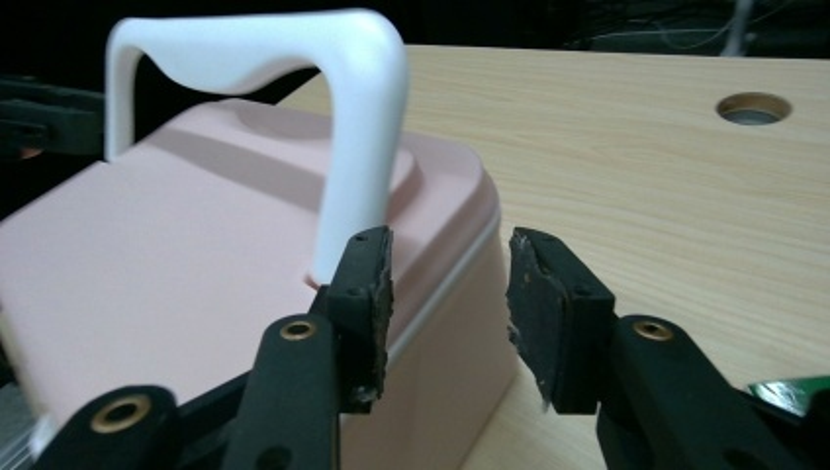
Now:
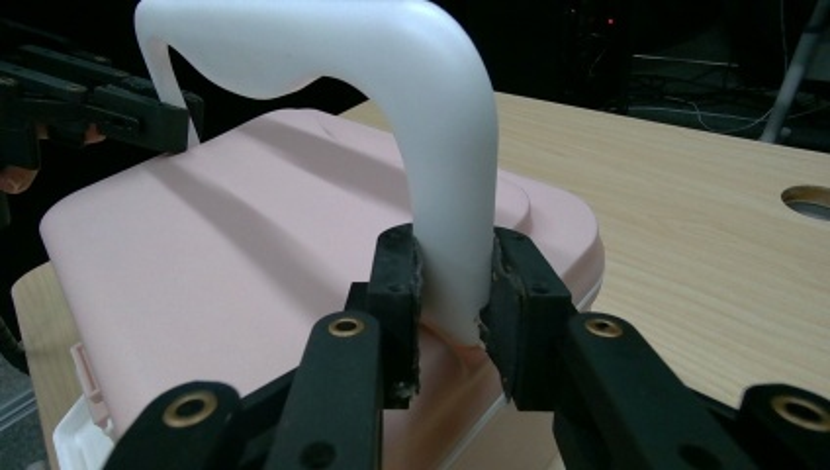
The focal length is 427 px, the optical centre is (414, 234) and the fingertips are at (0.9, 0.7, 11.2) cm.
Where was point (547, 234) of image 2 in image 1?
[438, 186]
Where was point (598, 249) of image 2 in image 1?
[486, 193]
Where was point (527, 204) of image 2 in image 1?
[412, 165]
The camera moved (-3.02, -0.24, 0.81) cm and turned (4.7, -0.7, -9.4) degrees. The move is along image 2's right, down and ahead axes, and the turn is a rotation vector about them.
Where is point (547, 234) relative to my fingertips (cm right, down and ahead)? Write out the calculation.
Same point in image 1: (438, 186)
Lens distortion: small
Corrected for the turn = (438, 186) rotated by (-4.7, 0.7, 9.4) degrees = (448, 226)
Shift in x = 448 - 547 = -99 px
Pixels from centre = 448 - 414 = 34 px
Depth = (focal length * move right - pixels from centre * move ahead) / shift = (427 * (-3.02) - 34 * 0.81) / (-99) = (-1289.54 - 27.54) / (-99) = -1317.08 / (-99) = 13.3 cm
Right of the camera = (x - centre x) * depth / focal length = (547 - 414) * 13.3 / 427 = 4.1 cm
Down from the camera = (y - centre y) * depth / focal length = (234 - 234) * 13.3 / 427 = 0.0 cm
From the fingertips = (right, down, depth) - fingertips = (4.1, 0.0, 13.3) - (0.9, 0.7, 11.2) = (3.2, -0.7, 2.1) cm
Would closing now pinch that exact spot? no
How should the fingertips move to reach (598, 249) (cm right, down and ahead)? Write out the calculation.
Same point in image 1: (486, 193)
Lens distortion: small
Corrected for the turn = (486, 193) rotated by (-4.7, 0.7, 9.4) degrees = (494, 241)
Shift in x = 494 - 598 = -104 px
Pixels from centre = 494 - 414 = 80 px
Depth = (focal length * move right - pixels from centre * move ahead) / shift = (427 * (-3.02) - 80 * 0.81) / (-104) = (-1289.54 - 64.8) / (-104) = -1354.34 / (-104) = 13.0 cm
Right of the camera = (x - centre x) * depth / focal length = (598 - 414) * 13.0 / 427 = 5.6 cm
Down from the camera = (y - centre y) * depth / focal length = (249 - 234) * 13.0 / 427 = 0.5 cm
From the fingertips = (right, down, depth) - fingertips = (5.6, 0.5, 13.0) - (0.9, 0.7, 11.2) = (4.7, -0.2, 1.8) cm
Would closing now pinch that exact spot? no
